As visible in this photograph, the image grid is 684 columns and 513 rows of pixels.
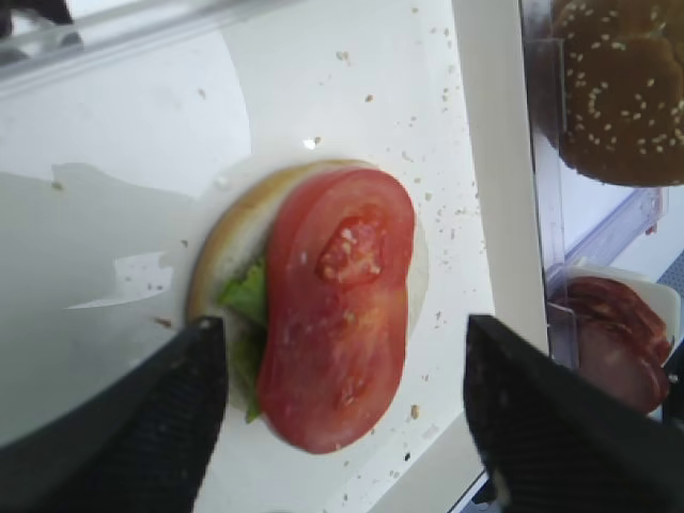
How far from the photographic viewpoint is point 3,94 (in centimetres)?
11.7

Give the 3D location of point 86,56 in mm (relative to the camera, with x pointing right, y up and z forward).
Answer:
(-61, 42, 126)

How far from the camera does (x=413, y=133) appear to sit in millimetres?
205

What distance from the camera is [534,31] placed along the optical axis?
217 mm

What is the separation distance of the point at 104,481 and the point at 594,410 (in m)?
0.067

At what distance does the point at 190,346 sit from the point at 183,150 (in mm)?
67

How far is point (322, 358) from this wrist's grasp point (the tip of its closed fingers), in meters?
0.036

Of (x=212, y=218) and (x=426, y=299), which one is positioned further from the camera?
(x=426, y=299)

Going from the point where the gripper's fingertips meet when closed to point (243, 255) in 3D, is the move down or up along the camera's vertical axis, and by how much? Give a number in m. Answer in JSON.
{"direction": "up", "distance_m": 0.021}

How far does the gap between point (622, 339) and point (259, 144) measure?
197mm

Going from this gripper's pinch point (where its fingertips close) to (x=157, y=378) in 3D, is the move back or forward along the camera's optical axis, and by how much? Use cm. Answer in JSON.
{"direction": "back", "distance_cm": 3.3}

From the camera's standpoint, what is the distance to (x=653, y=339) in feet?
0.845

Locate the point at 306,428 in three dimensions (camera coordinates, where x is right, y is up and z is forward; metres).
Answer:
(-0.011, -0.058, 0.156)

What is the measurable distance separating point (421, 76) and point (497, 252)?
9.8 cm

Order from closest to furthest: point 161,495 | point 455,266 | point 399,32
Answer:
point 161,495, point 399,32, point 455,266

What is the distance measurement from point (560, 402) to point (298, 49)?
127 mm

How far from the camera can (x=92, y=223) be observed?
5.34 inches

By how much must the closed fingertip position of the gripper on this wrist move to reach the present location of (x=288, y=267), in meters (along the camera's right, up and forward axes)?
(-0.016, 0.018, 0.022)

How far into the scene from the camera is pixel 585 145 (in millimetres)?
219

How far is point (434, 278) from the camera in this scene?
23.5 cm

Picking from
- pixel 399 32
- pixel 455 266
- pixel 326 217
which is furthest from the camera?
pixel 455 266

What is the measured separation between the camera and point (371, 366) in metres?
0.173

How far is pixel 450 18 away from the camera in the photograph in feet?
0.671

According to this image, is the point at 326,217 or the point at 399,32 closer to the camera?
the point at 326,217

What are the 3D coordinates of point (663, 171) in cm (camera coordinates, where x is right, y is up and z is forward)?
(12.6, 2.4, 20.8)

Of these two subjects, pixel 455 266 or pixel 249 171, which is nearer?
pixel 249 171

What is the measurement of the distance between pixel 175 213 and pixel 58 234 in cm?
3.0
